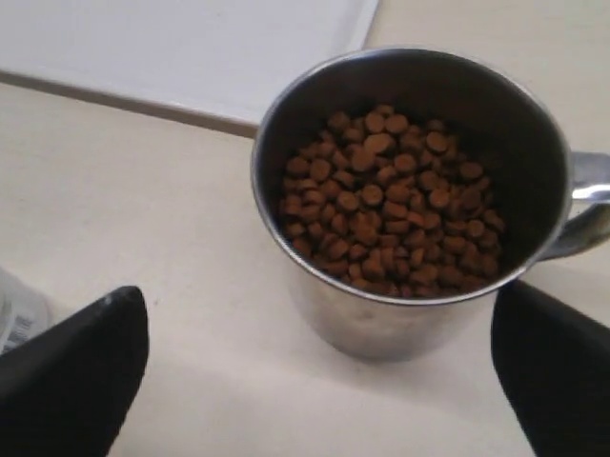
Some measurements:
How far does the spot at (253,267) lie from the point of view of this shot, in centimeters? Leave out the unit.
19.6

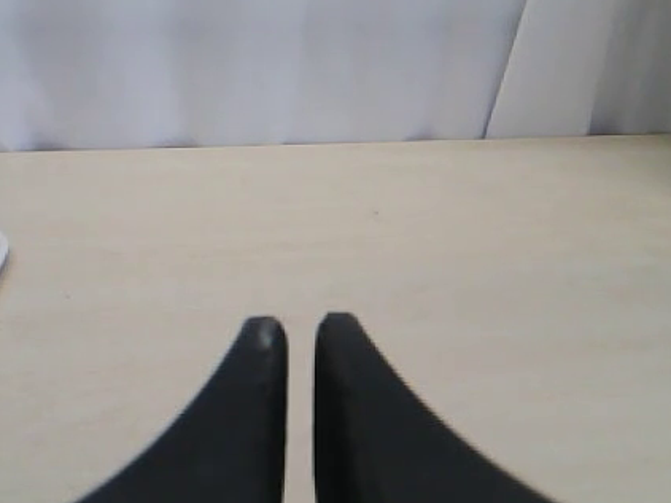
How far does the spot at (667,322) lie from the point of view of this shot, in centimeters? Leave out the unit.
52.2

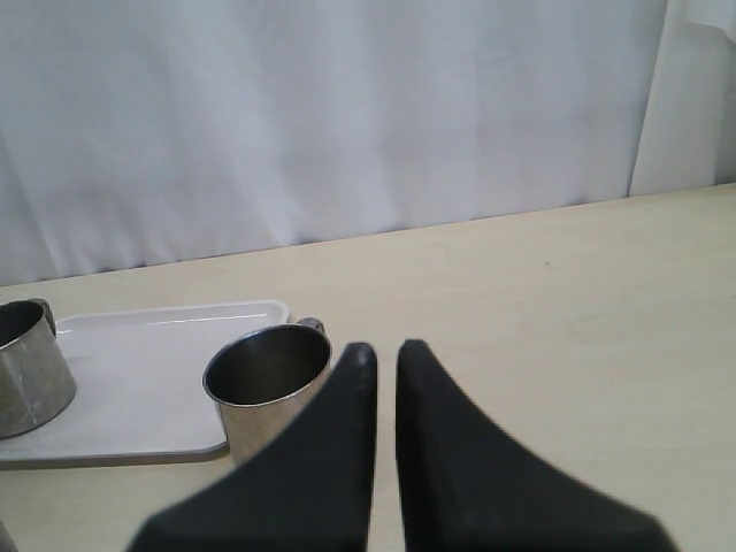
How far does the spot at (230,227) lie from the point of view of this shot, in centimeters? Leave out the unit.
71.9

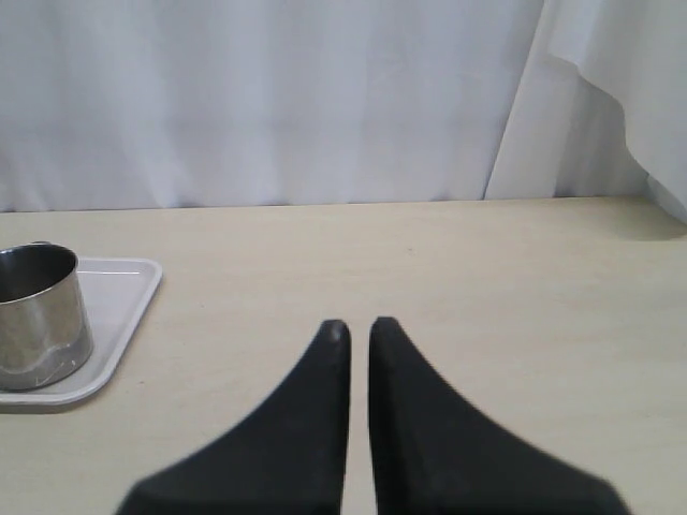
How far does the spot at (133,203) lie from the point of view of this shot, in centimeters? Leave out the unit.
69.3

